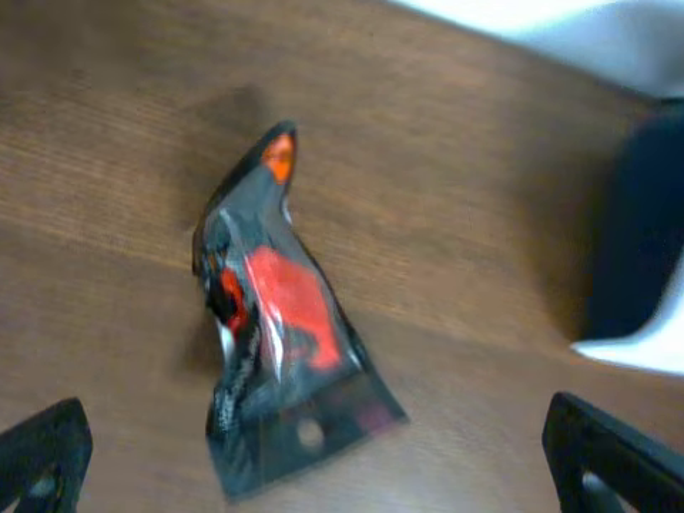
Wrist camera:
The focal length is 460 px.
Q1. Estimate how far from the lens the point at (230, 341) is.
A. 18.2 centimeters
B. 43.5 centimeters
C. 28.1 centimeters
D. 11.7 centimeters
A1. A

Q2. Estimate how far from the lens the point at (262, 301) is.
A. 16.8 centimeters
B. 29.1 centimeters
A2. A

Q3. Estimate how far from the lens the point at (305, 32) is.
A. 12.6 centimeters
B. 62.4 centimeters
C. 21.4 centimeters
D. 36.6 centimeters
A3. C

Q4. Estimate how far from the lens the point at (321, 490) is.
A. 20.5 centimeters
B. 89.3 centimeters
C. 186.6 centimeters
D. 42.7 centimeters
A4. A

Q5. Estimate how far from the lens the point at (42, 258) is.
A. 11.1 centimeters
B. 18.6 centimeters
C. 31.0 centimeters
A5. B

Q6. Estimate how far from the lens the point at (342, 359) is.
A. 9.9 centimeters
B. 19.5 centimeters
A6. B

